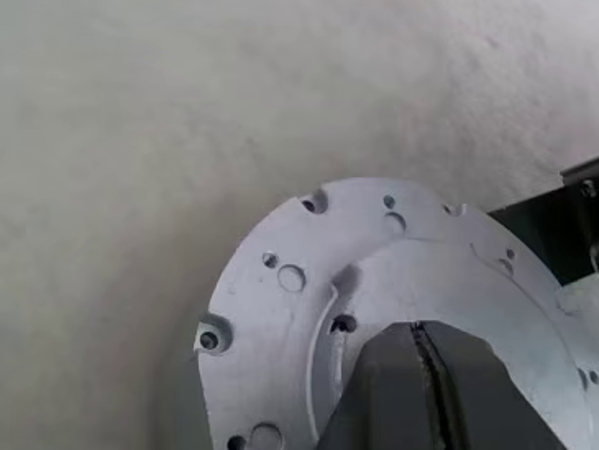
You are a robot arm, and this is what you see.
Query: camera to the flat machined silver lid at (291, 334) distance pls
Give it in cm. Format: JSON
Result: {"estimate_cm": 10.6}
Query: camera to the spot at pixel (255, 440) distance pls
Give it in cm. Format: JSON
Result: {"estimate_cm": 9.2}
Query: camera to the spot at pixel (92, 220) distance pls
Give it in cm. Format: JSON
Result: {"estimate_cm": 12.6}
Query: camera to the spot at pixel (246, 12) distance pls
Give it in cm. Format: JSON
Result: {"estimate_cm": 18.2}
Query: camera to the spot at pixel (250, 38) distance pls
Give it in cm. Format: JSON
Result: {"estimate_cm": 17.8}
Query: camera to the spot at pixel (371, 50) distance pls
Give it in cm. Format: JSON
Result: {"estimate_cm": 20.8}
